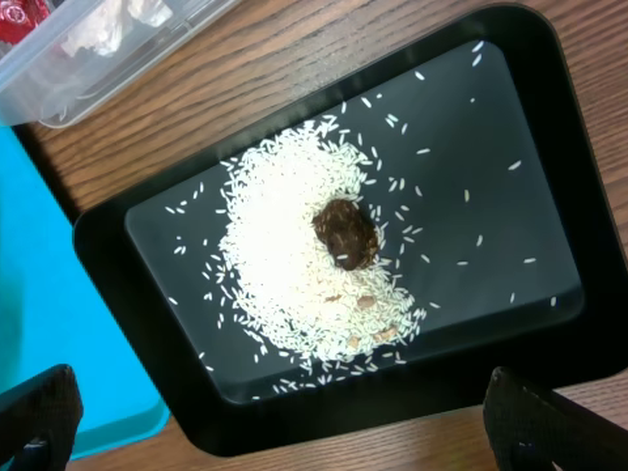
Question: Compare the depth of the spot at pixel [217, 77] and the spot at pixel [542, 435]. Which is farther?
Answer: spot at pixel [217, 77]

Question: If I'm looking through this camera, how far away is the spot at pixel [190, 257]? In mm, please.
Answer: 278

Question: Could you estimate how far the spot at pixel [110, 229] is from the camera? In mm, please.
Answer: 267

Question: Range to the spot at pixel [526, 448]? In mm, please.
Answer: 84

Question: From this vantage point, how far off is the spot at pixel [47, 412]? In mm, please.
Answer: 79

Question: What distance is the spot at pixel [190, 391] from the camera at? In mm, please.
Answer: 292

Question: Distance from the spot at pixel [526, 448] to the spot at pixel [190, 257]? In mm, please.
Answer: 232

